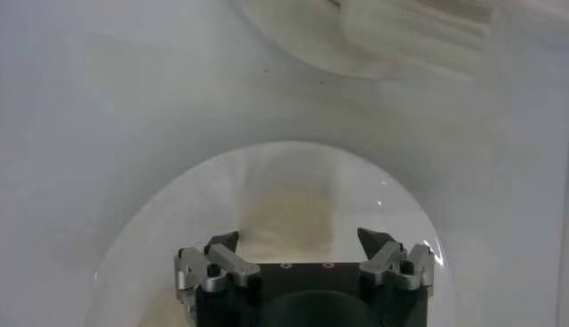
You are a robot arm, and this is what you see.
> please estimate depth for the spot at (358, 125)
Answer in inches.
Around 11.1 in
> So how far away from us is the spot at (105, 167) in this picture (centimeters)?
Around 23.0 cm
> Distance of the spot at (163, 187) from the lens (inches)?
Around 9.4 in
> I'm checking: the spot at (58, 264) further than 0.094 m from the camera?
Yes
